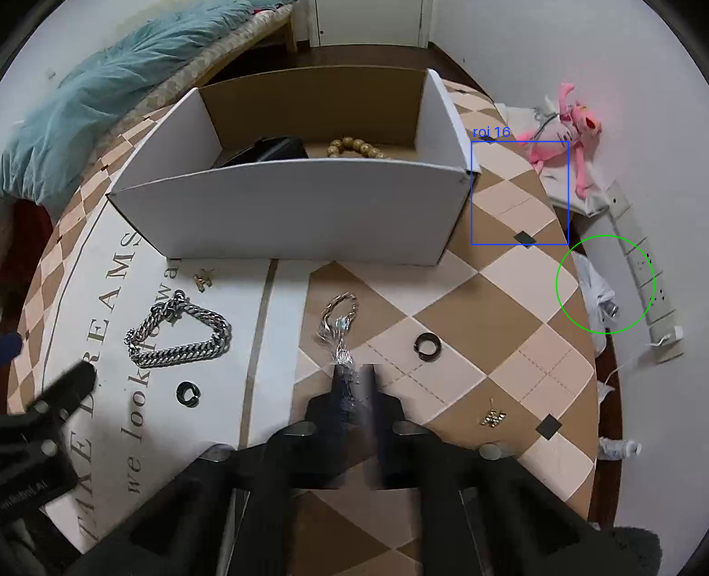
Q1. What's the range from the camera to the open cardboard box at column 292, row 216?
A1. 12.3 cm

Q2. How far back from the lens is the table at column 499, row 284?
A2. 14.8 cm

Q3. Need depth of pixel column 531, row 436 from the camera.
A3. 10.8 cm

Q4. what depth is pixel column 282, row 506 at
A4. 4.8 cm

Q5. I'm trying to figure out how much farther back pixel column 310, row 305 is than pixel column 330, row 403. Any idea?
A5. 4.4 cm

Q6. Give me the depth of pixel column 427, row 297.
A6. 14.5 cm

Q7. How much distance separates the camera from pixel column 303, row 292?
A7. 14.8 cm

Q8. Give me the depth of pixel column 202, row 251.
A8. 15.1 cm

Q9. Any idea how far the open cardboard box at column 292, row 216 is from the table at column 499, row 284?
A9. 11.9 cm

